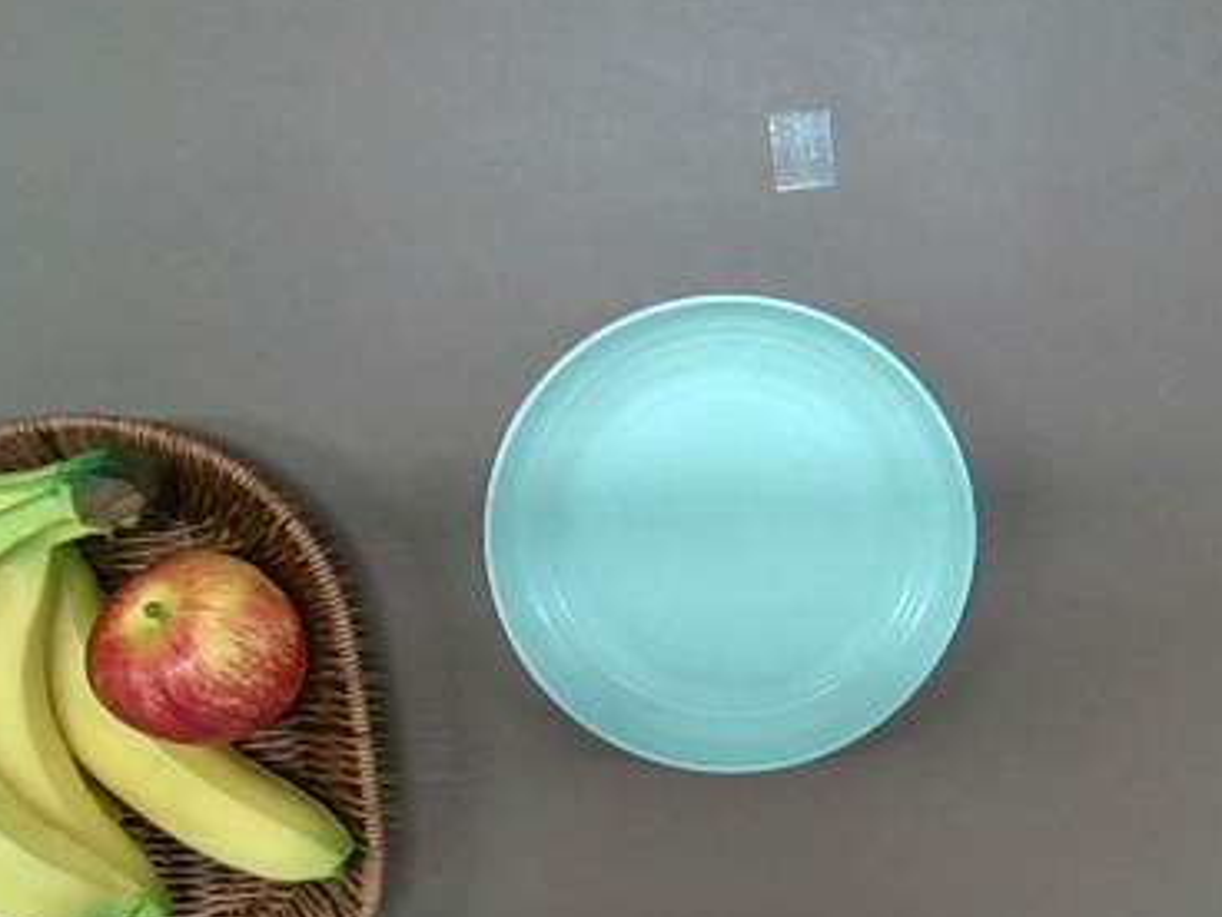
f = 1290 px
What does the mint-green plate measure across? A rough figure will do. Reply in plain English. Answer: Edge to edge, the mint-green plate spans 0.20 m.
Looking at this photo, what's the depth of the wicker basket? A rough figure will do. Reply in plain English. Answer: In this image, the depth of the wicker basket is roughly 0.55 m.
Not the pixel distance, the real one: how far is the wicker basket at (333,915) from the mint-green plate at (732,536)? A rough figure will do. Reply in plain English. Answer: The real-world distance between the wicker basket and the mint-green plate is approximately 0.24 m.
